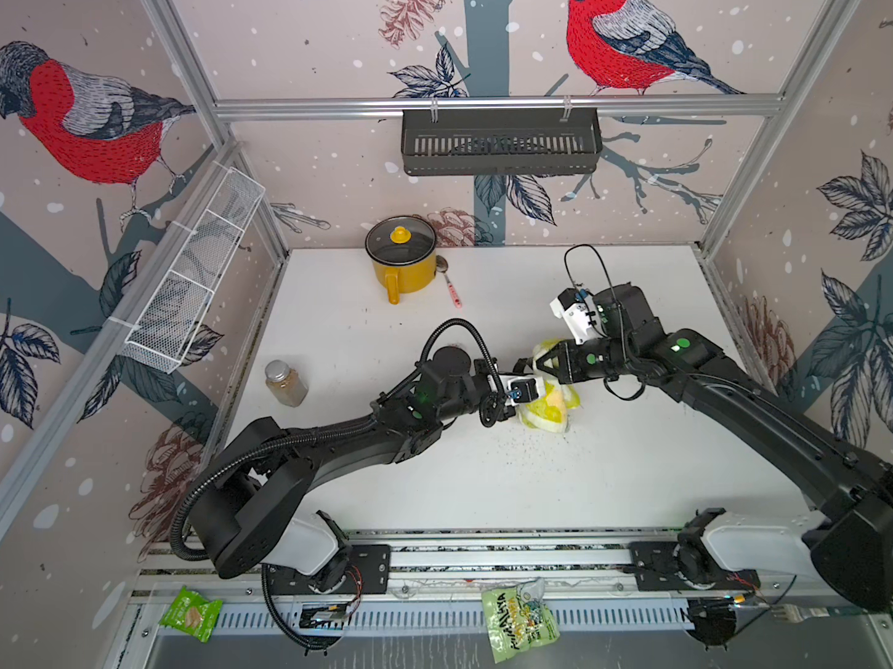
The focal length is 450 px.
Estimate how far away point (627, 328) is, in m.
0.601
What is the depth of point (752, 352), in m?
1.077
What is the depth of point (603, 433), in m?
0.906
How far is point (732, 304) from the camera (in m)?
1.163
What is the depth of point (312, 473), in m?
0.452
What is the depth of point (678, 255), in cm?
122.2
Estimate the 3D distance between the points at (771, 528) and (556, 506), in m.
0.366
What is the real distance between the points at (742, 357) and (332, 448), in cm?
94.1
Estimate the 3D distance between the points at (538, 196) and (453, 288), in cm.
32.6
